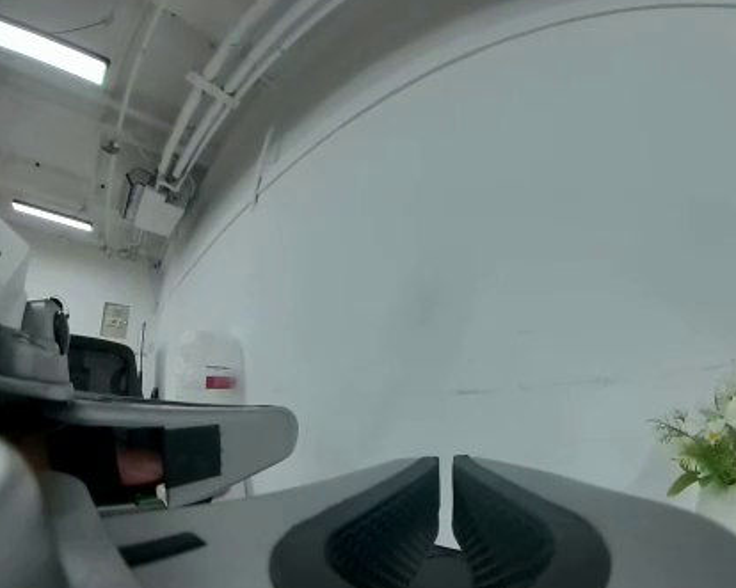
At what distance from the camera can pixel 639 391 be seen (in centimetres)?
27.2

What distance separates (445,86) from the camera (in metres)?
0.77

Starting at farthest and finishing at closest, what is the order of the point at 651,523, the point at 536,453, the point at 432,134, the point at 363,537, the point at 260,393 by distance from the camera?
the point at 260,393
the point at 432,134
the point at 536,453
the point at 363,537
the point at 651,523

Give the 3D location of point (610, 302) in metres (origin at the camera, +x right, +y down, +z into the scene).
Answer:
(0.408, 0.003, 0.340)

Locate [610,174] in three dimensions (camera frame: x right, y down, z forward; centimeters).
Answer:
(45.9, -26.2, 38.2)

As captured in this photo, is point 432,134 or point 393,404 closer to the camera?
point 393,404

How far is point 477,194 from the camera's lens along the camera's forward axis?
0.58 meters

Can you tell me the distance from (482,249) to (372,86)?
39.88 inches

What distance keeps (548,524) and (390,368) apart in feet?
1.97

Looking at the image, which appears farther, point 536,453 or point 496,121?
point 496,121

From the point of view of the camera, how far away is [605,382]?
0.32 m

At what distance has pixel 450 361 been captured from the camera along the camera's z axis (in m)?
0.53

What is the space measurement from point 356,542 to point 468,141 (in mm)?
801

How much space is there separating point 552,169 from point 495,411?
528mm

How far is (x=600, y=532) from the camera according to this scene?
0.03m

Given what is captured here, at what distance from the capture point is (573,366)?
0.36 meters

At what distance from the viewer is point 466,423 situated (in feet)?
1.54

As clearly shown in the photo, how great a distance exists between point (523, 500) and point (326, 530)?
0.06 meters

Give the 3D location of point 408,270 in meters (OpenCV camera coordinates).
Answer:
(0.097, -0.058, 0.665)

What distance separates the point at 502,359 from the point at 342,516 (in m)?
0.47

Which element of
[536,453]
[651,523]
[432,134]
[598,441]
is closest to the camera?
[651,523]

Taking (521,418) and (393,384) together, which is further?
(393,384)

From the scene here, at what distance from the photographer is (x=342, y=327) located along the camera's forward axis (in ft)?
2.57
